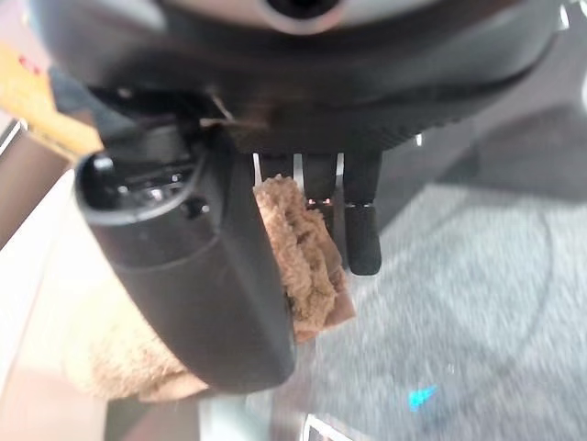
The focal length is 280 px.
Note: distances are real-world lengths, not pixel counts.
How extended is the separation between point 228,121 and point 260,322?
0.176ft

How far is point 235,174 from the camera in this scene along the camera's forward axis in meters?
0.067

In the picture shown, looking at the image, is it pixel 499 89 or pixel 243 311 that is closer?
pixel 499 89

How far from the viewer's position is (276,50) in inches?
1.73

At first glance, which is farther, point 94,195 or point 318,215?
point 318,215

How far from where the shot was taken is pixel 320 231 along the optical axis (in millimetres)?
111

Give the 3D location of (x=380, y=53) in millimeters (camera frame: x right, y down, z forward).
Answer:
(14, -28, 45)

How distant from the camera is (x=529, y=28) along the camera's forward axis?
0.143 feet

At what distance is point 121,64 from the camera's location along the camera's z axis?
0.047 metres

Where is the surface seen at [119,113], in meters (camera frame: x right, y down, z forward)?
(-0.033, -0.023, 0.054)

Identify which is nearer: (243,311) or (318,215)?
(243,311)

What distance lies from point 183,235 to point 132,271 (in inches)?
0.61

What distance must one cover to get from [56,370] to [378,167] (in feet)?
0.635

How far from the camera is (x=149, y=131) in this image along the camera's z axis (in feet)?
0.182

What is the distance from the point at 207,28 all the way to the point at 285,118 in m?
0.022

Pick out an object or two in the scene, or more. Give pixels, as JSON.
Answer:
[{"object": "cloth", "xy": [303, 257]}]

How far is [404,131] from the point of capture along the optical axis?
0.065 meters

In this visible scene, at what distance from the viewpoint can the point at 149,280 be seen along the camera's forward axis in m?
0.064
